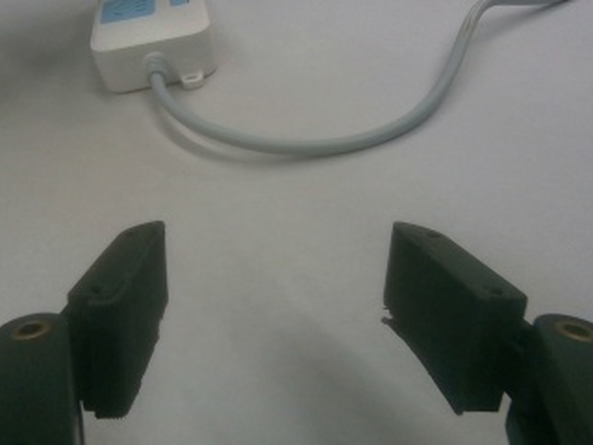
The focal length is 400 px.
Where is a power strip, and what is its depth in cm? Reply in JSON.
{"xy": [143, 28], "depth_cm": 23.2}
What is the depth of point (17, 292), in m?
0.167
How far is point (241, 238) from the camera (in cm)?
17.2
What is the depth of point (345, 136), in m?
0.199
